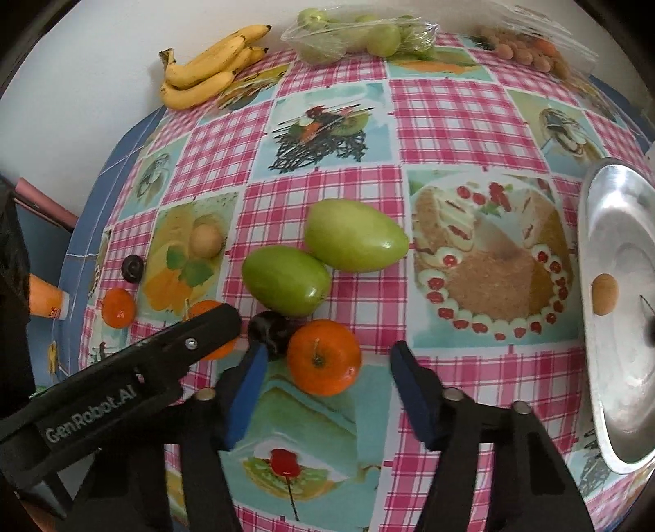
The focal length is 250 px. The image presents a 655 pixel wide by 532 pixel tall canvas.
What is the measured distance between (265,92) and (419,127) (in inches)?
7.73

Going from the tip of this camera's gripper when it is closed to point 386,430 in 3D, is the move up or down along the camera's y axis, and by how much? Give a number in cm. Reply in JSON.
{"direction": "down", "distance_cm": 4.2}

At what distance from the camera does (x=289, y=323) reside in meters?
0.13

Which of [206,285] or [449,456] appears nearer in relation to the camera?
[449,456]

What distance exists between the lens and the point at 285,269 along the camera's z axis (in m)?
0.12

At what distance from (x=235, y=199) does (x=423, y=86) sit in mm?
206

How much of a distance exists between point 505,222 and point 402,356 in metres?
0.11

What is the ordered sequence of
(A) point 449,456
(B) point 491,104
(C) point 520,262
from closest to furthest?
1. (A) point 449,456
2. (C) point 520,262
3. (B) point 491,104

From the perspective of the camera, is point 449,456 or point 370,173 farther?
point 370,173

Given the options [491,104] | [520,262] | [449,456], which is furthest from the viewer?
[491,104]

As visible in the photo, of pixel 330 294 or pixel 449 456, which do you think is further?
pixel 330 294

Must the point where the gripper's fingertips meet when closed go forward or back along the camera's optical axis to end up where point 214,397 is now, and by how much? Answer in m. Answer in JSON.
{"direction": "back", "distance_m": 0.058}

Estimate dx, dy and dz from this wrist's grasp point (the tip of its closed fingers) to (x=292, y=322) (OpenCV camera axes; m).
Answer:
(-0.021, -0.012, 0.016)

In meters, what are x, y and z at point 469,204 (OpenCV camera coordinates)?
(0.090, -0.049, 0.134)

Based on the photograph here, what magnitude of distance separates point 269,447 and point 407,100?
0.28 metres

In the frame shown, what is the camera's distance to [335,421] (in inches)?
4.80

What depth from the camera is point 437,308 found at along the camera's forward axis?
125mm

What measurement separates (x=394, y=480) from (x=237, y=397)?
3.95 inches

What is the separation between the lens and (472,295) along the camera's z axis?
0.12 meters

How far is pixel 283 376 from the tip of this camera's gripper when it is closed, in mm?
33

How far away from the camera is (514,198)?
0.13m

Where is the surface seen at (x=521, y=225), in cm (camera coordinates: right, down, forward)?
(12.3, -3.5, 12.0)

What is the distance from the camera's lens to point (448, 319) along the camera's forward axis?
0.12 meters

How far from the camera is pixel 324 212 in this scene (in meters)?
0.12

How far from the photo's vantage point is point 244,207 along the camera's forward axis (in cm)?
18.3

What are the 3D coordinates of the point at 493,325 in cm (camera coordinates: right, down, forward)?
(9.0, 2.4, 11.3)

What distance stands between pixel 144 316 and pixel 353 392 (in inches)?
7.74
